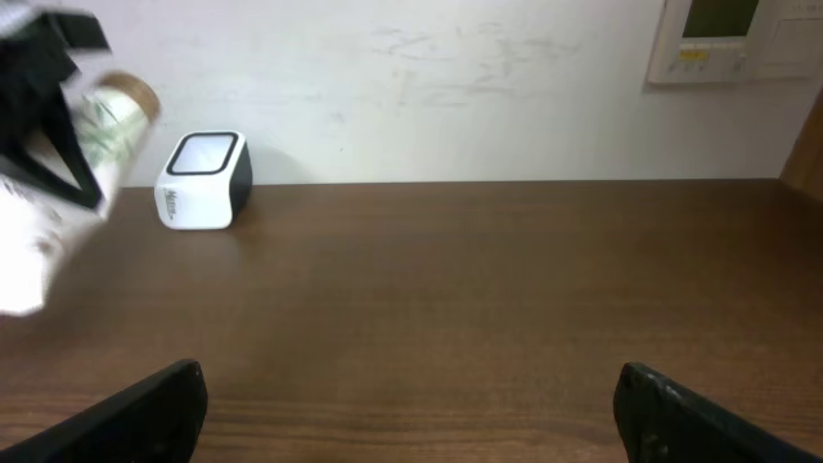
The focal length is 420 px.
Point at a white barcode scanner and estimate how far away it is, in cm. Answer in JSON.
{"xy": [203, 181], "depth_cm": 49.1}
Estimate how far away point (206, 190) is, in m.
0.488
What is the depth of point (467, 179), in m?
0.634
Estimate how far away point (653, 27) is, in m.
0.533
